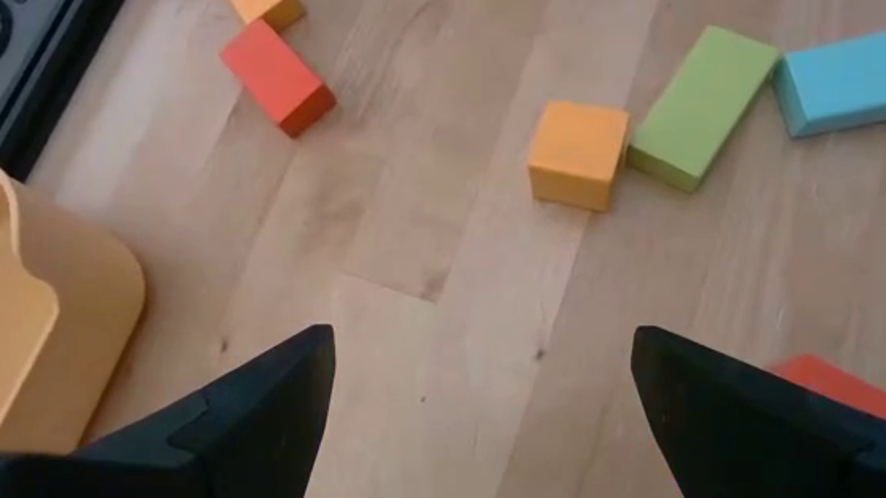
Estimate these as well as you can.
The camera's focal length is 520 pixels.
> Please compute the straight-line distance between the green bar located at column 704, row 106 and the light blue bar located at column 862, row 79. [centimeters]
Just about 5.2 centimeters.
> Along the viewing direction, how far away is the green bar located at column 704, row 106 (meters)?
Somewhere near 0.192 meters.
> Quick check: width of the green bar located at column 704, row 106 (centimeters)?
Somewhere near 3.0 centimeters.
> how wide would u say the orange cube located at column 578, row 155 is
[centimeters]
Around 3.1 centimeters, I'd say.
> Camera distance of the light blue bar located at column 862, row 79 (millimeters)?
Depth: 181 millimeters.
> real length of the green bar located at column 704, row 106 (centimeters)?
I'd say 6.3 centimeters.
